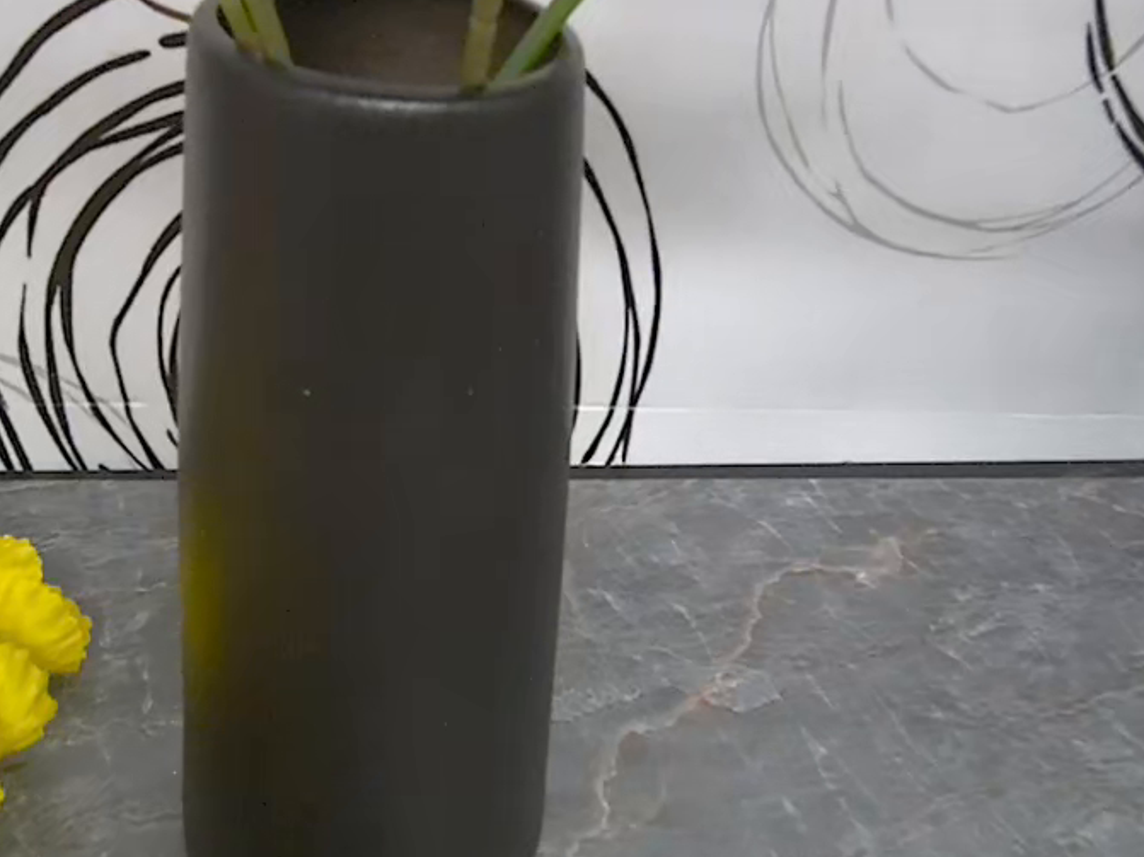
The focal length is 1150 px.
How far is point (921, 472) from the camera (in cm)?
52.4
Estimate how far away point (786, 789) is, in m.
0.358
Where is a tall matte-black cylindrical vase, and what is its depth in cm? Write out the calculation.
Location: (372, 493)
Endpoints: (177, 466), (567, 478)
Apparent size = sqrt((567 - 177)^2 + (478 - 466)^2) = 390 px
Actual size ≈ 8.0 cm
Depth = focal length * actual size / apparent size = 1150 * 8.0 / 390 = 23.6 cm
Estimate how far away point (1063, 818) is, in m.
0.363
